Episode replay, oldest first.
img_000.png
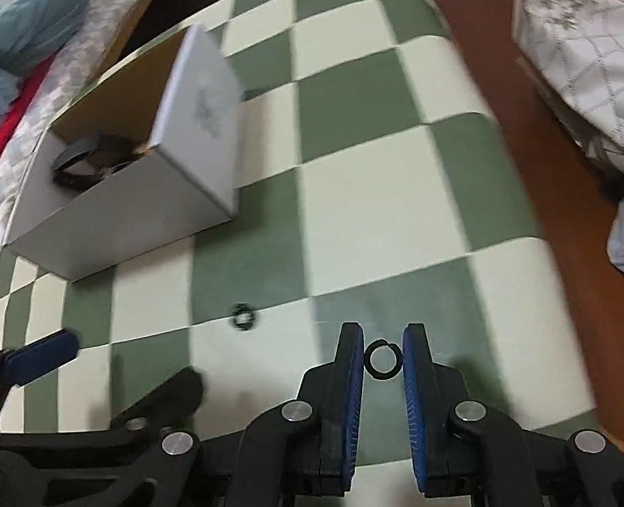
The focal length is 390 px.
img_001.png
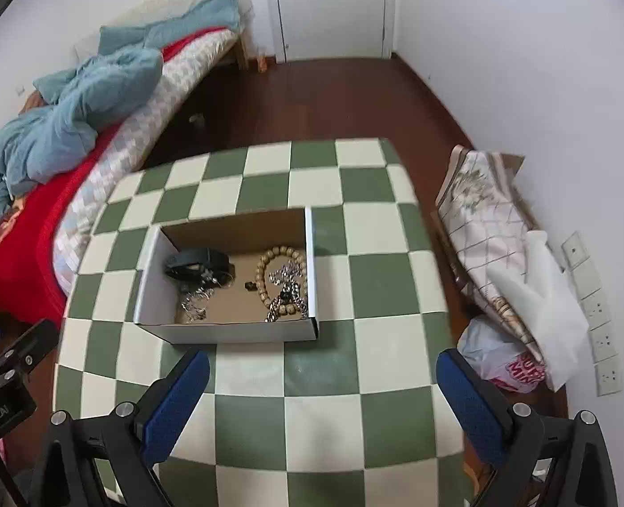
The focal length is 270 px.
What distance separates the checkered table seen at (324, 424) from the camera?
9.2 inches.

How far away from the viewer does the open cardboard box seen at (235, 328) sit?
Estimated at 9.2 inches.

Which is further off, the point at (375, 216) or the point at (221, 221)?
The point at (375, 216) sits farther back.

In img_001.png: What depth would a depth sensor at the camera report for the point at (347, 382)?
It's 10.0 inches away.

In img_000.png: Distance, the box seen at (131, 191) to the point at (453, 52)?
About 8.6 inches, straight-line.

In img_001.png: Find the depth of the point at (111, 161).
Roughly 20.7 inches.

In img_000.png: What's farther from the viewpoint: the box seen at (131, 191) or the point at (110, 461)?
The box seen at (131, 191).

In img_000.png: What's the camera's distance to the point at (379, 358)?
5.0 inches or so.

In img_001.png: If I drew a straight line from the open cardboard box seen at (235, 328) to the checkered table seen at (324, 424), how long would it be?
Best guess: 5.1 inches.

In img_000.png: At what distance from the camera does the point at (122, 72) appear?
The depth is 10.0 inches.

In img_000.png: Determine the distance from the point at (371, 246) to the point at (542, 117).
Estimated: 27.7 inches.

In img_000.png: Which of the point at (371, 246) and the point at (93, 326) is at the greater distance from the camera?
The point at (93, 326) is further away.

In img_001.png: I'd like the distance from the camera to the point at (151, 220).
It's roughly 15.7 inches from the lens.

